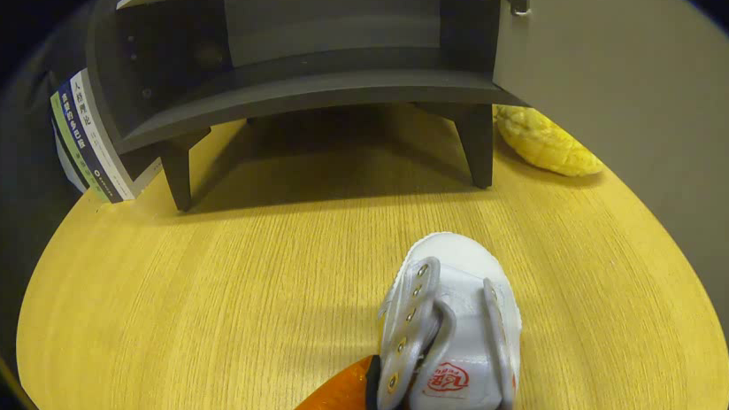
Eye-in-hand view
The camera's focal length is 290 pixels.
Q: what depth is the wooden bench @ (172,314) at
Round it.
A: 7 inches.
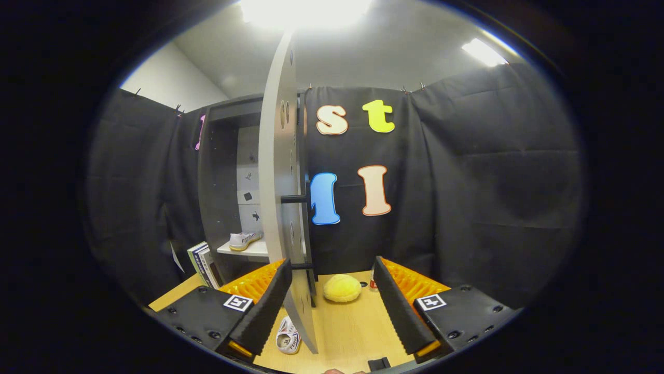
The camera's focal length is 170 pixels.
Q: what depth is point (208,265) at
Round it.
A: 20 inches.
